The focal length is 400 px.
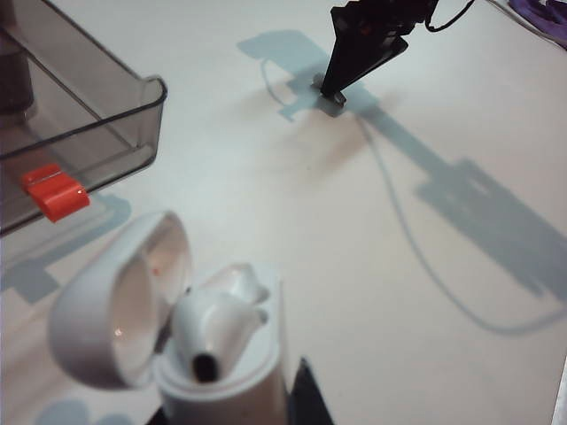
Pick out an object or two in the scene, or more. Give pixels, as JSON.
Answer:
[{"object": "earphone case", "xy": [222, 373]}, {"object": "lid", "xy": [120, 302]}]

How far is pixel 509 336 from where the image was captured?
0.280 meters

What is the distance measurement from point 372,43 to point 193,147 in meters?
0.181

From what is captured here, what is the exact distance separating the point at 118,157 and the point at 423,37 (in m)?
0.564

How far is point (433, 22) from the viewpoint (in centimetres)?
67.4

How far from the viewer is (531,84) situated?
0.621 meters

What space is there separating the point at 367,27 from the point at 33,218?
0.294 metres

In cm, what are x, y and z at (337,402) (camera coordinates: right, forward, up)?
(2.5, 21.3, -10.0)

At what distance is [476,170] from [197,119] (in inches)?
10.96

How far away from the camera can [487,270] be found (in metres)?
0.317

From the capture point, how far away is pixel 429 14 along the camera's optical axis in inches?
13.39

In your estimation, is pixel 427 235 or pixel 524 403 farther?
pixel 427 235

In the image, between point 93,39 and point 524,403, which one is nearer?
point 93,39

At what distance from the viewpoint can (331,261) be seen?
27.5cm

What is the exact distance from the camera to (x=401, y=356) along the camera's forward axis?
0.243m

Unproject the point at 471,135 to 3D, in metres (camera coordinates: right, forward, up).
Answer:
(0.203, 0.454, 0.087)

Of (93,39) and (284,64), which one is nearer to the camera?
(93,39)

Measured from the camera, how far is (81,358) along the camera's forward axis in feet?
0.198
